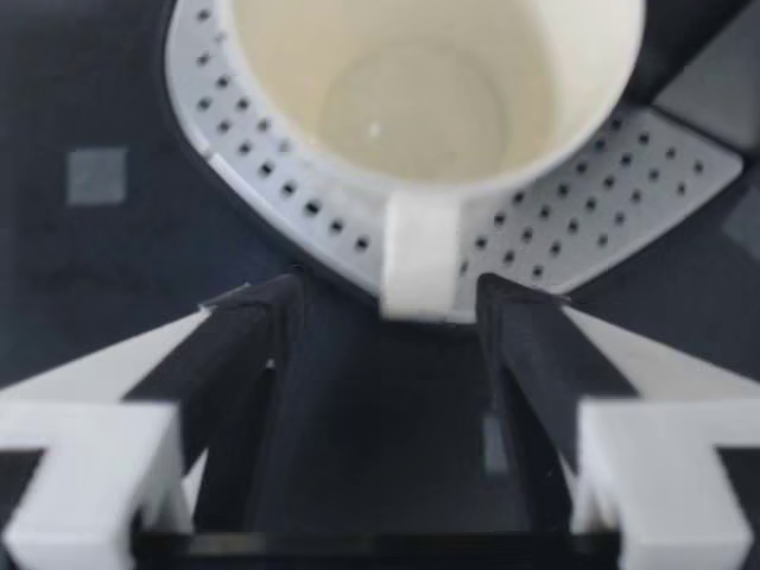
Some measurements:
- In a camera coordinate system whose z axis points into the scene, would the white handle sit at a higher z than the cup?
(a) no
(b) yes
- a
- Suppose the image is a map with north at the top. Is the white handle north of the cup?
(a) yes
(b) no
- b
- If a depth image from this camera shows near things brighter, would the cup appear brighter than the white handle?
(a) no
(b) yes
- a
